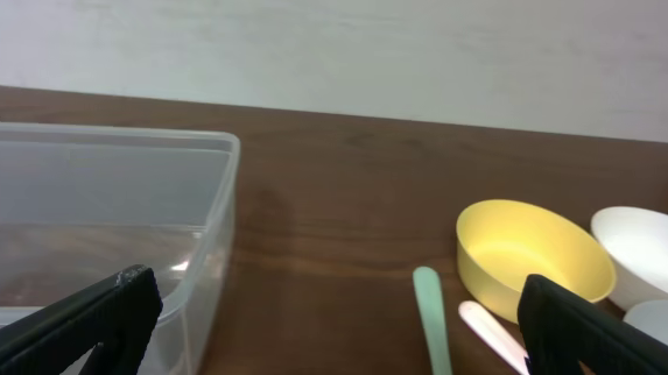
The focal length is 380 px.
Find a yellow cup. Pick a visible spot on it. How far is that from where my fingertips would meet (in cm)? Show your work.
Where the fingertips would meet: pixel (332, 302), depth: about 9.5 cm
Yellow cup: pixel (519, 241), depth: about 35.8 cm
Forward = object depth - fingertip depth = 35.8 - 9.5 = 26.3 cm
Right of the fingertips: about 17.7 cm
Down from the fingertips: about 3.9 cm
Distance = sqrt(forward^2 + right^2 + down^2) = sqrt(26.3^2 + 17.7^2 + 3.9^2) = 31.9 cm
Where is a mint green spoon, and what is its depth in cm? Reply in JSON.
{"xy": [426, 280], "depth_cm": 31.9}
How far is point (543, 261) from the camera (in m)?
0.347
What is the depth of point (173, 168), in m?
0.322
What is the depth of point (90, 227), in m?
0.348
